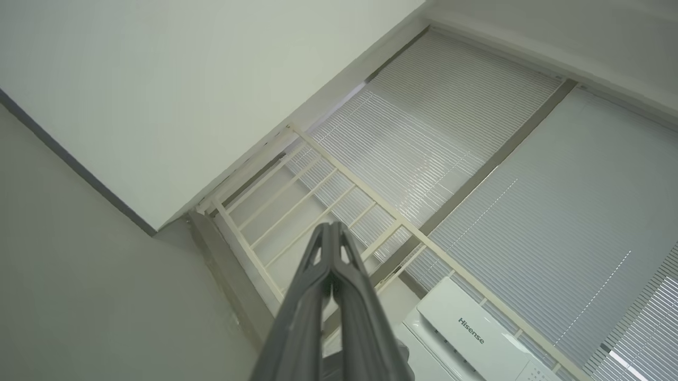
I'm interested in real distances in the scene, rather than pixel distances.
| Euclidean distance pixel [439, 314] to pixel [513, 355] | 12.4 cm |
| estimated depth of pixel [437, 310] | 46.1 cm |
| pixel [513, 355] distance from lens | 40.7 cm |
